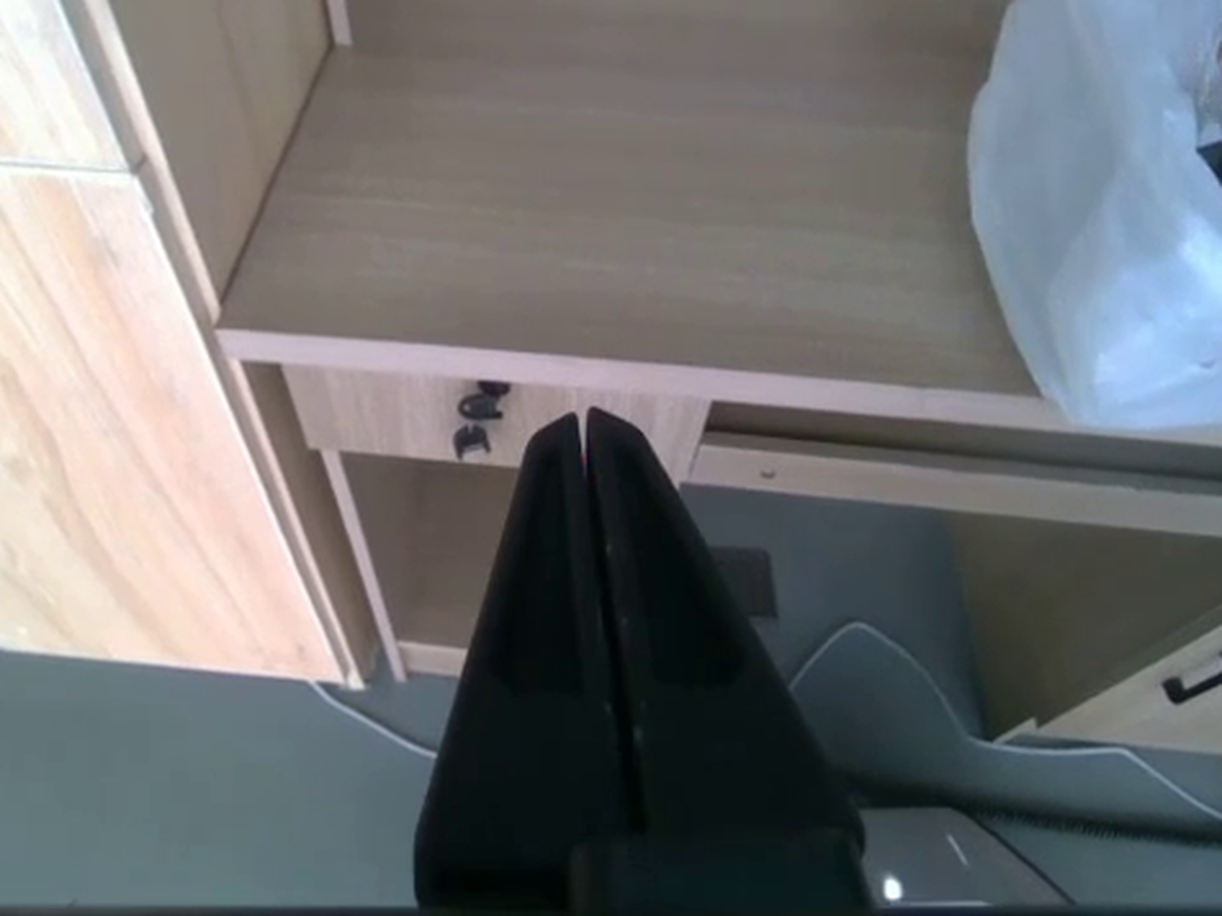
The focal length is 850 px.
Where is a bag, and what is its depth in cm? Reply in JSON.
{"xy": [1104, 209], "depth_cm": 42.6}
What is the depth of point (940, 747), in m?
1.107
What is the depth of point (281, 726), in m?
1.108
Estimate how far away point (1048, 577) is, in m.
0.995
